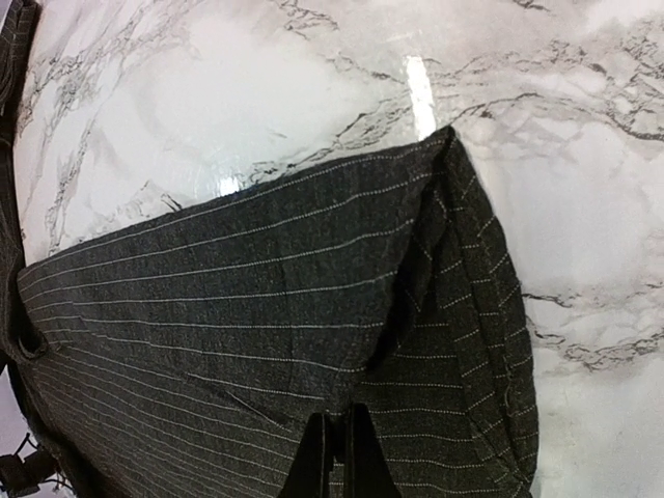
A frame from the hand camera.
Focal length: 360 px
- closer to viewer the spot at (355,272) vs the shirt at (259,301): The spot at (355,272).
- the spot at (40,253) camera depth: 26cm.
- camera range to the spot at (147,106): 16cm.
